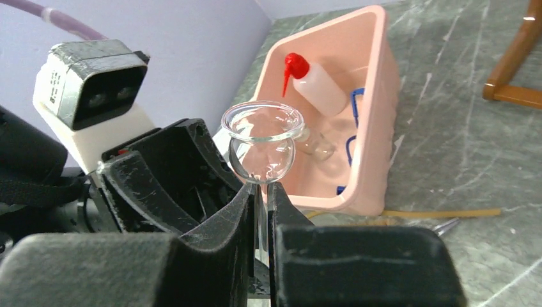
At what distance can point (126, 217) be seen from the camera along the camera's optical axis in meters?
0.155

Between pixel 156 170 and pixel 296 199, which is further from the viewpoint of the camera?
pixel 296 199

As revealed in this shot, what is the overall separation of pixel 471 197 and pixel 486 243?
5.6 cm

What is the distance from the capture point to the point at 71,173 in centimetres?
20.9

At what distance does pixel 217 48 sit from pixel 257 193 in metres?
0.723

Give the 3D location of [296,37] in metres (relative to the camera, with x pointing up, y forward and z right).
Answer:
(0.194, 0.467, 0.035)

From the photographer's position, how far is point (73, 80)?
5.39 inches

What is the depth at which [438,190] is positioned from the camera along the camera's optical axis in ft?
1.224

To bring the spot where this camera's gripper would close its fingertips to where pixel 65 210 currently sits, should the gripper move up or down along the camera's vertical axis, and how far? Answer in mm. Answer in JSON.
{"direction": "down", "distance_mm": 24}

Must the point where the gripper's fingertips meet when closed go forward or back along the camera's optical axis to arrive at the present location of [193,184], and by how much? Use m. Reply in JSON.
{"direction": "forward", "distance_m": 0.053}

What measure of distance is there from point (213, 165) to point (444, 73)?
0.410 meters

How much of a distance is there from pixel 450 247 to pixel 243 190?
0.332 meters

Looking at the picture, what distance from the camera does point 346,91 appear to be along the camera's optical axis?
530 millimetres

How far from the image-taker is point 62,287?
0.030 metres

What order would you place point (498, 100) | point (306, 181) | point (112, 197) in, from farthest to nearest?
point (306, 181) → point (498, 100) → point (112, 197)

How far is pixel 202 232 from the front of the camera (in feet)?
0.258

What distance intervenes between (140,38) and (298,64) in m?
0.413

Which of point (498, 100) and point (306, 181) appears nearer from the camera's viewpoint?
point (498, 100)

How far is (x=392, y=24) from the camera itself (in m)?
0.535

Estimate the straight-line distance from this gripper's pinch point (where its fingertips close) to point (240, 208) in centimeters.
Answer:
5.0

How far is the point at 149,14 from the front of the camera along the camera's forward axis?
2.077 feet

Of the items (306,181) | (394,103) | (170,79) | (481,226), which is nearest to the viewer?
(481,226)

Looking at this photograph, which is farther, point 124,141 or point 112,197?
point 124,141

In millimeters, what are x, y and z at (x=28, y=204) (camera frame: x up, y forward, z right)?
(-34, 181, -163)

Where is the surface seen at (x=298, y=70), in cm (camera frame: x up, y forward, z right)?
(13.3, 45.2, 3.7)

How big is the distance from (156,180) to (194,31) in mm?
652

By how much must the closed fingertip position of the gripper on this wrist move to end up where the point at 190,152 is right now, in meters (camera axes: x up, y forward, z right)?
(0.018, 0.049, -0.055)
